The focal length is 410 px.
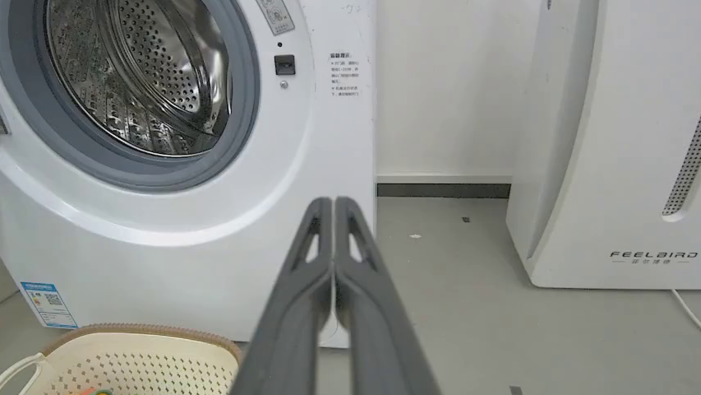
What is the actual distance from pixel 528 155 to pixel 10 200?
860 millimetres

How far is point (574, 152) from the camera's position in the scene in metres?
0.63

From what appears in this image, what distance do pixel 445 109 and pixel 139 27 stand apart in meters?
0.69

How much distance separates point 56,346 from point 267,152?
1.282 ft

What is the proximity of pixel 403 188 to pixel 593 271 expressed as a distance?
1.512ft

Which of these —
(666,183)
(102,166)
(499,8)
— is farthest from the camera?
(499,8)

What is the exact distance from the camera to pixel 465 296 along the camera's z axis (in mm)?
789

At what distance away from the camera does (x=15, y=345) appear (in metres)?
0.71

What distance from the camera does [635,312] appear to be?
29.09 inches

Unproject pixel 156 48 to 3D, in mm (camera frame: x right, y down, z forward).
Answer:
(-402, -309, 811)

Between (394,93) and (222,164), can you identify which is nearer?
(222,164)

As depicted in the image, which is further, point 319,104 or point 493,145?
point 493,145

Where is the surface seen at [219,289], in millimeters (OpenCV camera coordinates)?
(-198, 139, 609)

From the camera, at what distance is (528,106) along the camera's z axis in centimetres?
76.5

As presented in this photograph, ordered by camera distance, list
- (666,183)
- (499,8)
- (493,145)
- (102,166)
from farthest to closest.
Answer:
(493,145)
(499,8)
(666,183)
(102,166)

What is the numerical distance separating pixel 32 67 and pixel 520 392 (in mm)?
824

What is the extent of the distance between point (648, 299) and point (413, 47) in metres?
0.67

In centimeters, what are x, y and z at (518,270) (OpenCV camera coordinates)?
(34.1, 14.7, 84.3)

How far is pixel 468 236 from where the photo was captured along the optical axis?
944 mm

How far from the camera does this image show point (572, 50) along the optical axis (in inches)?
22.89

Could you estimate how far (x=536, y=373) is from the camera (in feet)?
2.13

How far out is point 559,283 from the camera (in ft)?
2.54

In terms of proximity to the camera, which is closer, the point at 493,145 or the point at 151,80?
the point at 151,80
